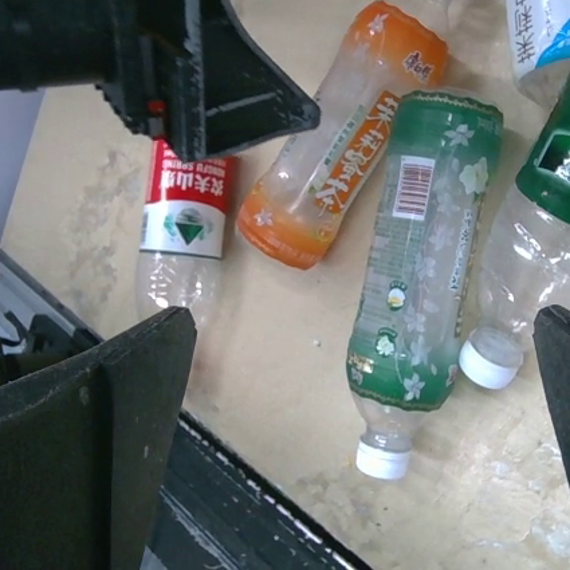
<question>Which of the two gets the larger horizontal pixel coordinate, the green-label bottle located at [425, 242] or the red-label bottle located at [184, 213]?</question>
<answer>the green-label bottle</answer>
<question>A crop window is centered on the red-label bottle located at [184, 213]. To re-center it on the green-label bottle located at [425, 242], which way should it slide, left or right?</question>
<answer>right</answer>
